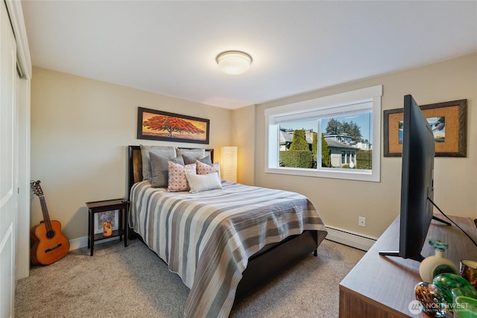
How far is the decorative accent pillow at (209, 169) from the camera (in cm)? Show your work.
Edge pixels: (196, 167), (220, 169)
Physical size ≈ 34.9 cm
Size in the image = √((220 - 196)² + (169 - 167)²) = 24 px
Focal length ≈ 200 px
Depth = focal length × physical size / size in the image = 200 × 34.9 / 24 = 290.8 cm
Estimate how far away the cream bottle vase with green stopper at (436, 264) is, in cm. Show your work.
Edge pixels: (431, 239), (431, 282)
Physical size ≈ 15.9 cm
Size in the image = 282 - 239 = 43 px
Depth = focal length × physical size / size in the image = 200 × 15.9 / 43 = 74.0 cm
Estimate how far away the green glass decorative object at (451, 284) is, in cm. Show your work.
Edge pixels: (433, 279), (476, 298)
Physical size ≈ 14.1 cm
Size in the image = √((476 - 433)² + (298 - 279)²) = 47 px
Depth = focal length × physical size / size in the image = 200 × 14.1 / 47 = 60.0 cm
